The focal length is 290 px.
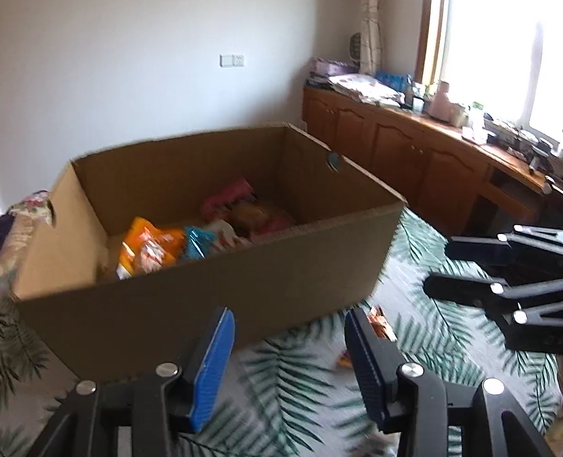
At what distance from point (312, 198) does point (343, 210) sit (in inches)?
2.38

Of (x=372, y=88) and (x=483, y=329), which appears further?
(x=372, y=88)

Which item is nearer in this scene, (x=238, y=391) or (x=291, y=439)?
(x=291, y=439)

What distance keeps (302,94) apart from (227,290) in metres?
2.22

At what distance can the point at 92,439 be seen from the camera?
0.147ft

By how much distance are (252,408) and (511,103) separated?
1845mm

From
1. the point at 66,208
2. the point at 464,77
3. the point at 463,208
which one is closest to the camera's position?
the point at 66,208

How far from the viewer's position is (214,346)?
89 mm

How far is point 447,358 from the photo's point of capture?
230 millimetres

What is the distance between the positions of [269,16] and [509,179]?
1.81 m

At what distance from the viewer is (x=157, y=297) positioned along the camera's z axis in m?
0.16

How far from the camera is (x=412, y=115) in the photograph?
1.37 metres

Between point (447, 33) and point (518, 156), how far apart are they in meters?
1.00

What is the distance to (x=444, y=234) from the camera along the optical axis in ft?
4.23

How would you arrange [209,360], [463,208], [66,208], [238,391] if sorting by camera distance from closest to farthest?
[209,360]
[238,391]
[66,208]
[463,208]

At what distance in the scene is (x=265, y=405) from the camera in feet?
0.64

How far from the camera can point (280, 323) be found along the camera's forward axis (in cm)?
24.0

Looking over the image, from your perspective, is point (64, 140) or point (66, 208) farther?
point (64, 140)

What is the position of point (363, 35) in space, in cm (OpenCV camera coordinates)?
(55.6, -137.0, 161.6)

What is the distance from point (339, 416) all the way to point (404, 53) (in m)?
2.07

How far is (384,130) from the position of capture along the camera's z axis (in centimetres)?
148.5

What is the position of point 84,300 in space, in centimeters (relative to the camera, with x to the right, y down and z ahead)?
(-11.5, 4.0, 13.4)

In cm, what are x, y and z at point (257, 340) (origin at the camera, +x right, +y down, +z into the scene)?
(-2.2, 10.0, 24.2)
